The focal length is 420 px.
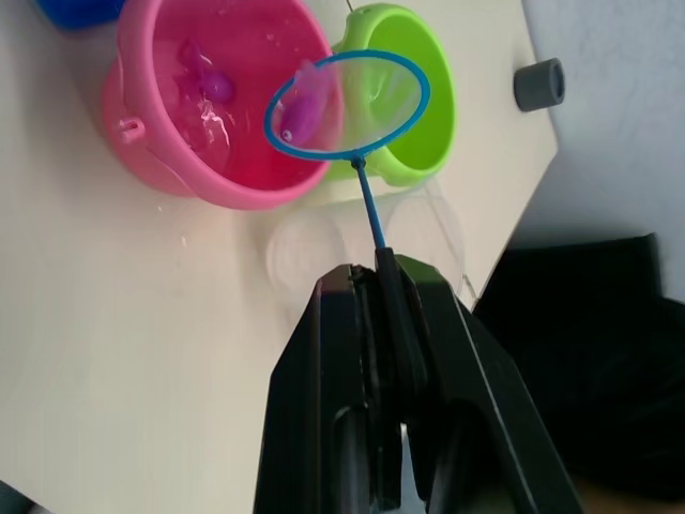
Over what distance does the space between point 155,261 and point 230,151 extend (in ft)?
0.25

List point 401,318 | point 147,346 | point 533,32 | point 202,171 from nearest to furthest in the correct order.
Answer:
point 401,318 → point 202,171 → point 147,346 → point 533,32

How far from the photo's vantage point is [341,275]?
0.08 m

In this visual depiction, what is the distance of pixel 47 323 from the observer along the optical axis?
0.19 metres

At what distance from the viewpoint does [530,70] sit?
1.891 feet

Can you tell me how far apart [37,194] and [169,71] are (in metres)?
0.09

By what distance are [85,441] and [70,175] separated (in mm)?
131

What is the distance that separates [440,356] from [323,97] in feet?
0.54

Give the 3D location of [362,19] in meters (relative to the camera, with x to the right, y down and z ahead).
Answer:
(0.011, -0.129, 0.229)

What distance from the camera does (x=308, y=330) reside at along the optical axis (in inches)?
2.69

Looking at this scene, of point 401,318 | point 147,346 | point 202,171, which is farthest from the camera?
point 147,346

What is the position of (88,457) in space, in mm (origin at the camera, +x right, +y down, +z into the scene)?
(-125, 100, 204)

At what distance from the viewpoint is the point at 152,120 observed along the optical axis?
6.28 inches

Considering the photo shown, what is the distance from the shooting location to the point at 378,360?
0.07 m

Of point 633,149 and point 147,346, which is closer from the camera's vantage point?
point 147,346

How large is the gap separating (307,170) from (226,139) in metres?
0.07

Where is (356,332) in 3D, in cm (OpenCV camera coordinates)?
(0.2, 1.2, 6.6)

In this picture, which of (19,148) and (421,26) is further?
(421,26)

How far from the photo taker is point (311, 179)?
0.691 ft

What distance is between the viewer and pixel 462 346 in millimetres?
63

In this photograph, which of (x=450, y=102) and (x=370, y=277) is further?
(x=450, y=102)

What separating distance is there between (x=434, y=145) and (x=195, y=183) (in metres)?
0.17

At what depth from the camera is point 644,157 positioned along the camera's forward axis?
74.7 cm
